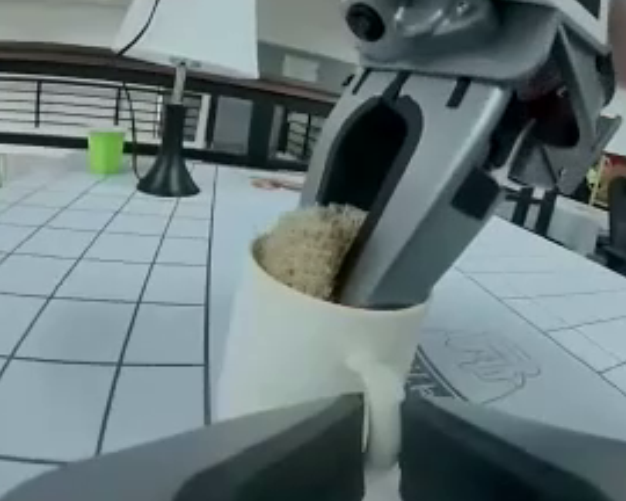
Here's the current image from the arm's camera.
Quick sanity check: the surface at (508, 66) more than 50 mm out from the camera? Yes
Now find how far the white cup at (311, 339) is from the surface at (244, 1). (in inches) Approximately 20.7 in
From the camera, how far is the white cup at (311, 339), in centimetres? Approximately 11.6 cm
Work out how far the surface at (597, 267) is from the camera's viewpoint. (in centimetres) Approximately 55.3 cm
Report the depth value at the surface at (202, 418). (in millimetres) Approximately 180 mm
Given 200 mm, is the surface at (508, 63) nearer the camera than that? Yes
